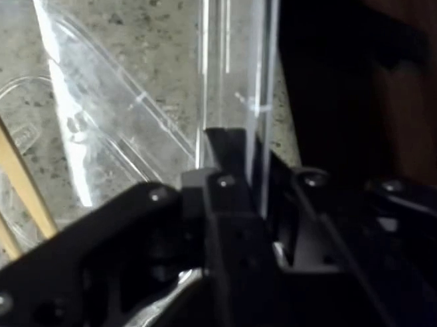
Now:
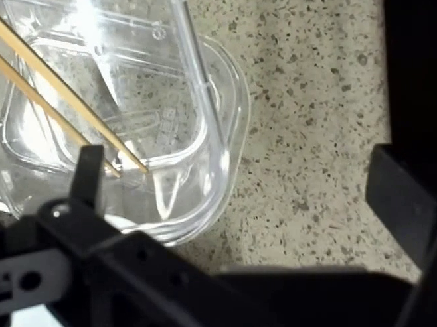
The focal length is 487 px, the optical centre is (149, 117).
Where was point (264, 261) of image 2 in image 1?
out of view
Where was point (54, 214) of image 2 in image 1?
on the gripper
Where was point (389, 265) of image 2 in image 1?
out of view
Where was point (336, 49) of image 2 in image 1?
hidden
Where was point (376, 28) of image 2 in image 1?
[289, 134]
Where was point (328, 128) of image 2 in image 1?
hidden
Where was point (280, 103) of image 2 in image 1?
hidden
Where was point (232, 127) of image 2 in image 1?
hidden
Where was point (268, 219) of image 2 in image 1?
out of view
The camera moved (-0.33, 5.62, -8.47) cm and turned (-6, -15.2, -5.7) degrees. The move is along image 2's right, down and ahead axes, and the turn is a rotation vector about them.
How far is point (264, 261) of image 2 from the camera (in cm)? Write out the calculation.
Same point in image 1: out of view, so can't triangulate
Depth ≈ 35.2 cm
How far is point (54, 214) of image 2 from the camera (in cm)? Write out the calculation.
Same point in image 1: it moves with the camera, so can't triangulate
Depth ≈ 11.4 cm
